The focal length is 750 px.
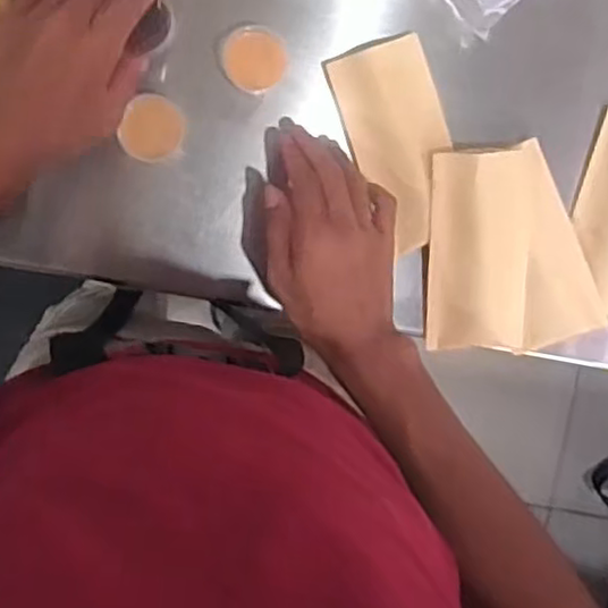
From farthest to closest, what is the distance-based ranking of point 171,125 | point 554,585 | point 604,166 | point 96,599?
1. point 604,166
2. point 171,125
3. point 554,585
4. point 96,599

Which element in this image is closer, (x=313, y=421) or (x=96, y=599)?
(x=96, y=599)

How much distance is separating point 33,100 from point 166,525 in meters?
0.241

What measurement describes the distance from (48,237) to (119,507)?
0.345 metres

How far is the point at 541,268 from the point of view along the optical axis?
610 mm

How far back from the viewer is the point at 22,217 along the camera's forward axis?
0.565m

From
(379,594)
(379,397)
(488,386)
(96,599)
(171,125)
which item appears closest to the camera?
(96,599)

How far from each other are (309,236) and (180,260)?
0.139 meters

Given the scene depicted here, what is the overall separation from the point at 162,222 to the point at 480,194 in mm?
246

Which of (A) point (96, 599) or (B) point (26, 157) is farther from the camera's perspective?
(B) point (26, 157)

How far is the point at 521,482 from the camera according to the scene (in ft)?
4.926

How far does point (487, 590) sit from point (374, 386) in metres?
0.128

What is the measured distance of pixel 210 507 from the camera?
0.954 ft

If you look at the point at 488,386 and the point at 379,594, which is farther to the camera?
the point at 488,386

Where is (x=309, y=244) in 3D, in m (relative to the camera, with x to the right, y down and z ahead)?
(0.003, -0.040, 0.502)

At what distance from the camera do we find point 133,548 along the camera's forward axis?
263mm

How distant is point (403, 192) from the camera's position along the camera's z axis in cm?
58.7

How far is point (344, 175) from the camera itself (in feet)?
1.727

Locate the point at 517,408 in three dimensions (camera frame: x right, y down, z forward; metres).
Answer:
(0.390, 0.186, 1.479)

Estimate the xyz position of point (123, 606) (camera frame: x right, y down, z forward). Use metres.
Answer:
(-0.056, 0.091, 0.242)

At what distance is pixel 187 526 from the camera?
0.278m

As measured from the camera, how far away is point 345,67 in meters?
0.562

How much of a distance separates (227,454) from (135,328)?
29.7 centimetres
